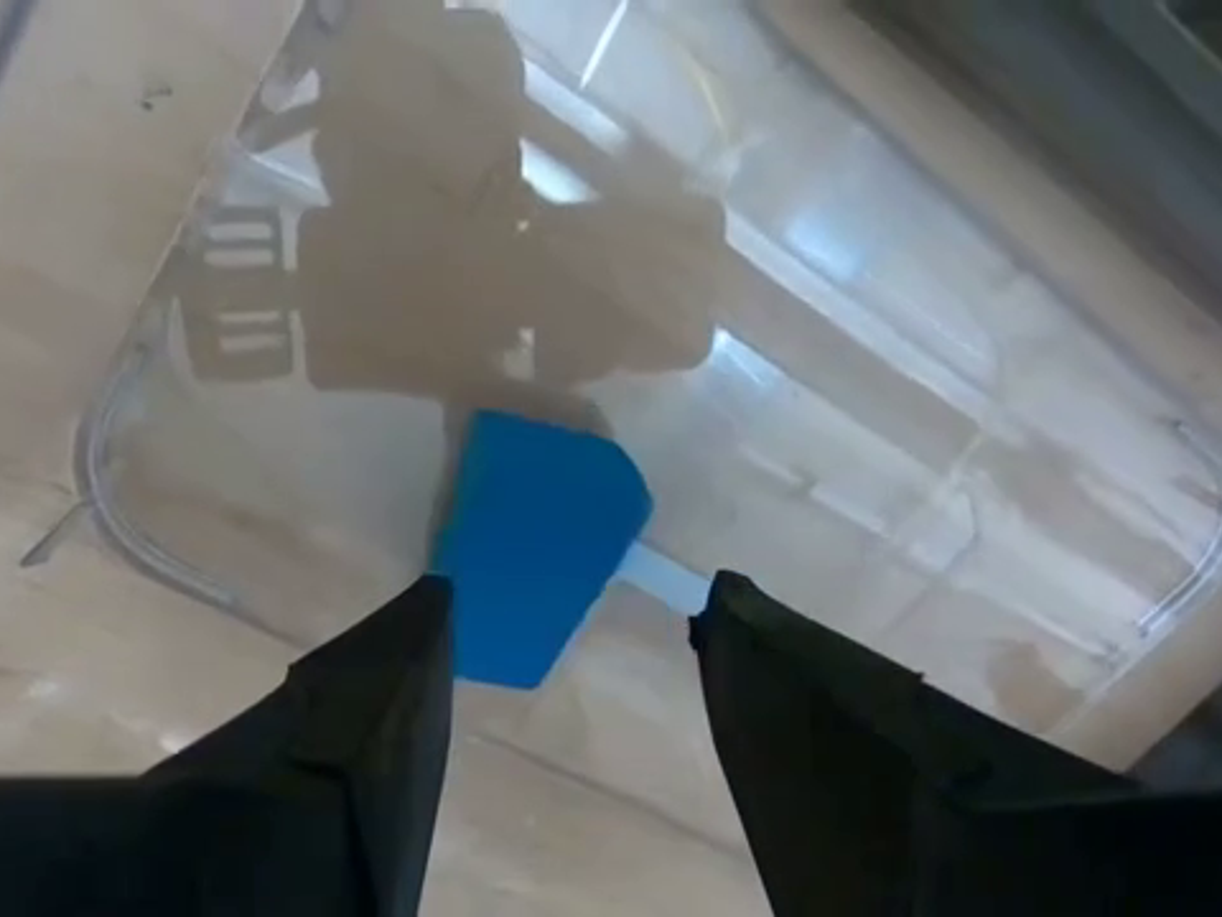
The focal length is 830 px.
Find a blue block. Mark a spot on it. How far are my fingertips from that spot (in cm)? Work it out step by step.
Where the fingertips would meet: at (585, 604), depth ≈ 10.9 cm
Blue block: at (535, 551), depth ≈ 15.2 cm
Ahead = object depth - fingertip depth = 15.2 - 10.9 = 4.3 cm
Right of the fingertips ≈ -0.5 cm
Down from the fingertips ≈ -0.2 cm
Straight-line distance = √(ahead² + right² + down²) = √(4.3² + (-0.5)² + (-0.2)²) = 4.3 cm
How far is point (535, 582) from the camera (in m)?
0.155
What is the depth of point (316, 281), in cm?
14.8
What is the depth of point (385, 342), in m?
0.154
